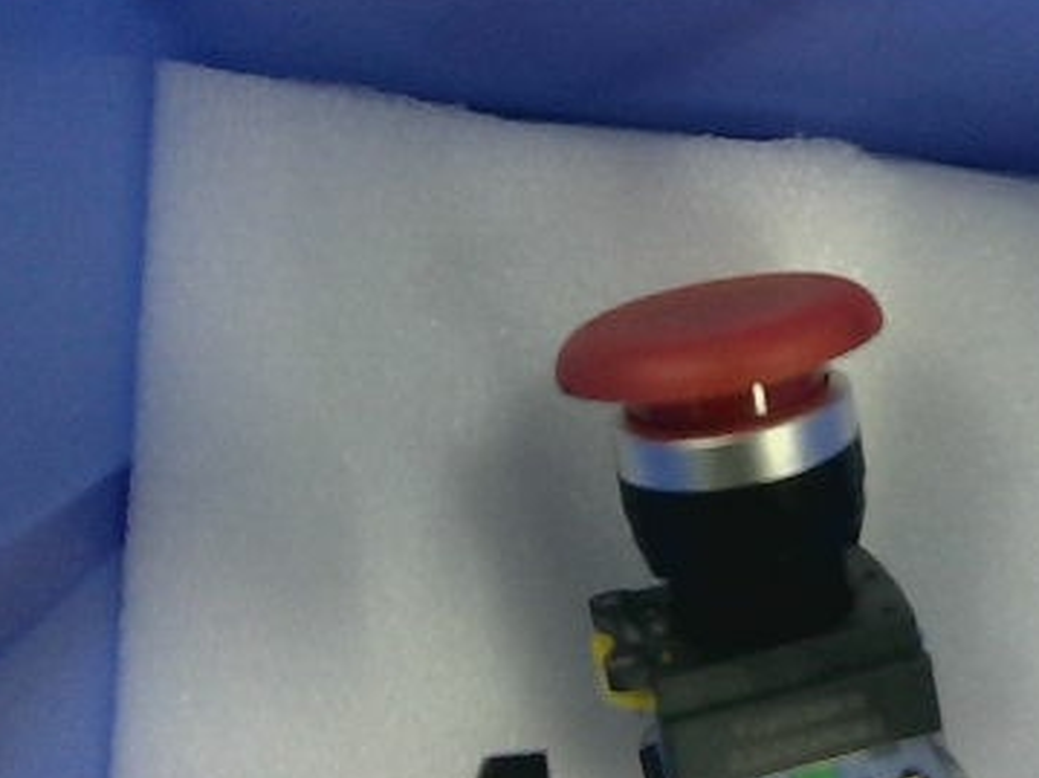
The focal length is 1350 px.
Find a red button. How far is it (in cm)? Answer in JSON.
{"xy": [704, 351], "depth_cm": 14.9}
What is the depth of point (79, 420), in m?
0.160
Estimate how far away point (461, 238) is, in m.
0.177
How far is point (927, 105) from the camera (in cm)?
17.0
